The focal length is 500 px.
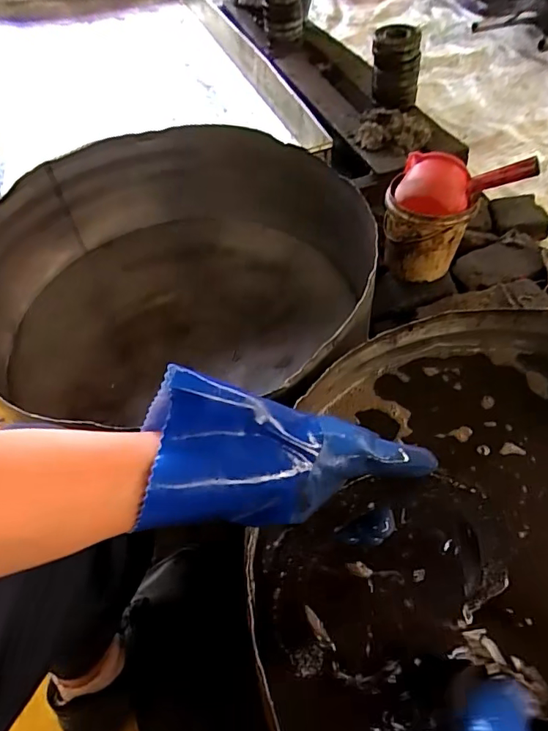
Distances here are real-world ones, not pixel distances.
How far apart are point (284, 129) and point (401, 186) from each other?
45.4cm

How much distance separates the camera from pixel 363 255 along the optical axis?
83.5 cm

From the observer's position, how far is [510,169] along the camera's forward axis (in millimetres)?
919

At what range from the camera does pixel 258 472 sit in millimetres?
363

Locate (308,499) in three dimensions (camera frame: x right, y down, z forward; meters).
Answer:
(0.025, 0.099, 0.369)

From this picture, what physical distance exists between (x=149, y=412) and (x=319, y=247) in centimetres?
62.2

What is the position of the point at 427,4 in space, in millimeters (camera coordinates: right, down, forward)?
(650, -1530, 2106)

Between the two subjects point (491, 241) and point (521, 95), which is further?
point (521, 95)

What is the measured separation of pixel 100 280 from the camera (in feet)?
3.10

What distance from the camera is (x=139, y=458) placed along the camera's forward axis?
341mm

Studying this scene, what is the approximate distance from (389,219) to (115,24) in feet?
4.46

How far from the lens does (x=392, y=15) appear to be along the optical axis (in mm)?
2070

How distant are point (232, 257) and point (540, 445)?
2.107 ft

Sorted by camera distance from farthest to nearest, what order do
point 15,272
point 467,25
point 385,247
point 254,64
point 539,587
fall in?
point 467,25, point 254,64, point 385,247, point 15,272, point 539,587

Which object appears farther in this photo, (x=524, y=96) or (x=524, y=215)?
(x=524, y=96)

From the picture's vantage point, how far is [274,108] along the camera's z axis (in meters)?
1.28

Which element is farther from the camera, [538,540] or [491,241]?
[491,241]

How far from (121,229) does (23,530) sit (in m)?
0.80

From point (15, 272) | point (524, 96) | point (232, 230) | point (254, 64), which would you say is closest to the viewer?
point (15, 272)

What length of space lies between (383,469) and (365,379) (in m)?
0.26

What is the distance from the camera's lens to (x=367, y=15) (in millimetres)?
2044

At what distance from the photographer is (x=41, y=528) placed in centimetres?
31.0

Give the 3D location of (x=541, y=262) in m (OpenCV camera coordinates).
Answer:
(0.580, -0.223, 1.078)
